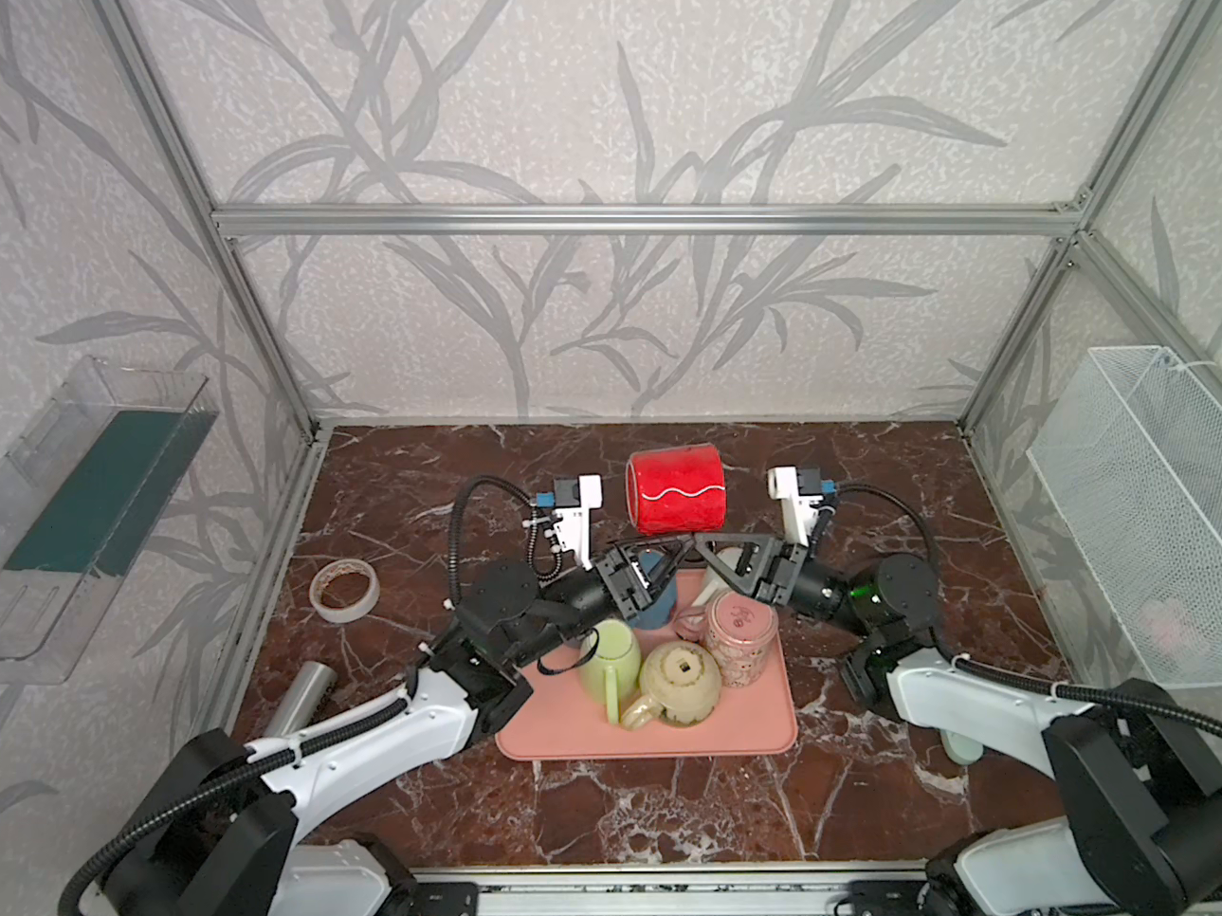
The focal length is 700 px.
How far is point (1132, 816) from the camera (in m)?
0.438
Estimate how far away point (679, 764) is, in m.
0.863
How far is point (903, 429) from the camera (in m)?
1.239
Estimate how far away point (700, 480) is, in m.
0.677
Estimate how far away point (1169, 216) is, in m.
0.851
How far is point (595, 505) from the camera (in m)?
0.675
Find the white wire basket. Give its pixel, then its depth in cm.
(1200, 552), 65.1 cm
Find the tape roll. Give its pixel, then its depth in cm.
(358, 610), 98.4 cm
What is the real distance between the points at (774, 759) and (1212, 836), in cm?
47.9
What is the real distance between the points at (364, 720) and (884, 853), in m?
0.625
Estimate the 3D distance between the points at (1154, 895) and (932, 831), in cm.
41.9
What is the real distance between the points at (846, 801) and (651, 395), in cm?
71.1
